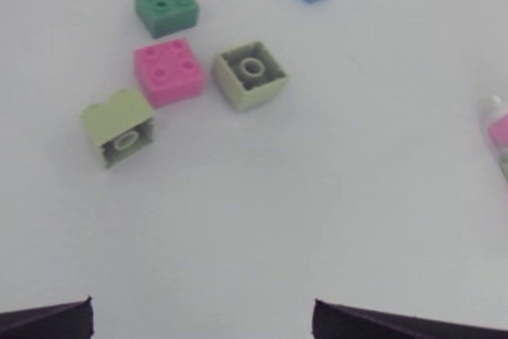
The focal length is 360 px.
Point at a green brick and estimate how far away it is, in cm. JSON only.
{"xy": [117, 122], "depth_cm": 15.9}
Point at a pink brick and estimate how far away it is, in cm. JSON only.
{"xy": [170, 75], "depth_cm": 18.2}
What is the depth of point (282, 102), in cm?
21.2
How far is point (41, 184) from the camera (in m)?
0.177
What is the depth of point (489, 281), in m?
0.207
